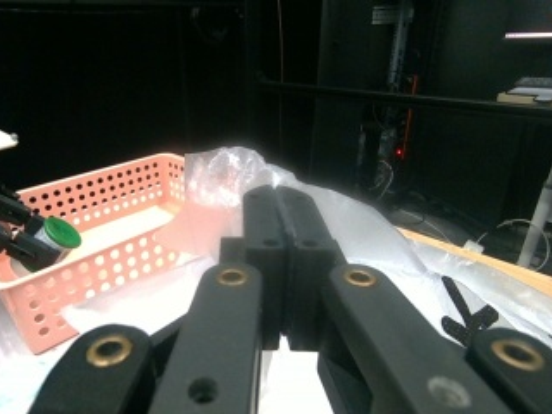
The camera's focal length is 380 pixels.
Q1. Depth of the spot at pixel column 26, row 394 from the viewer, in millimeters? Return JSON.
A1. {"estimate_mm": 275}

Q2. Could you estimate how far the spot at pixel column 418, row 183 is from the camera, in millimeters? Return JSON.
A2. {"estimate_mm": 2094}

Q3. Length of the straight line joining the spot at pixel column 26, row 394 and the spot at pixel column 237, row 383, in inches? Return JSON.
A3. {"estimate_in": 12.6}

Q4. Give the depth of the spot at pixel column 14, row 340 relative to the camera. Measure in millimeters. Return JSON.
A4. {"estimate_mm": 326}

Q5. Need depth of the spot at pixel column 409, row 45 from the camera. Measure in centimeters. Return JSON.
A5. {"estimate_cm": 196.1}

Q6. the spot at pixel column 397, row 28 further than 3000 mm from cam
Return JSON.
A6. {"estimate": false}

